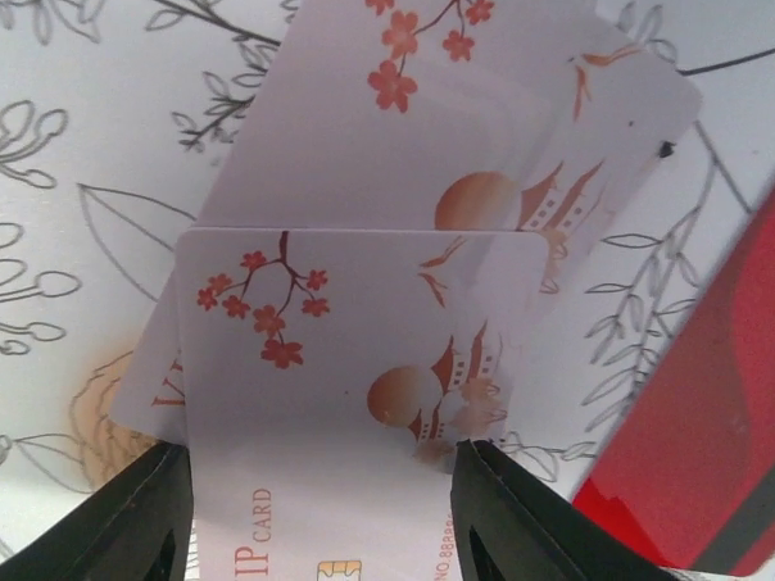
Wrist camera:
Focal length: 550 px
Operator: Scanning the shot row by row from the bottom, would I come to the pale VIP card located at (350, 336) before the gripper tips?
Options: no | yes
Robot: no
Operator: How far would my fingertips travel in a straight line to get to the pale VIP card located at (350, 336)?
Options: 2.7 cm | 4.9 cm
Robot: 2.7 cm
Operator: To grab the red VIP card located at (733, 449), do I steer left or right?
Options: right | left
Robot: right
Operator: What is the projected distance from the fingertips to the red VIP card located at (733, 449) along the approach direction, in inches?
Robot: 0.4 in
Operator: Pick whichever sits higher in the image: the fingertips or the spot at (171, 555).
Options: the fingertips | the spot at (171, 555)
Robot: the fingertips
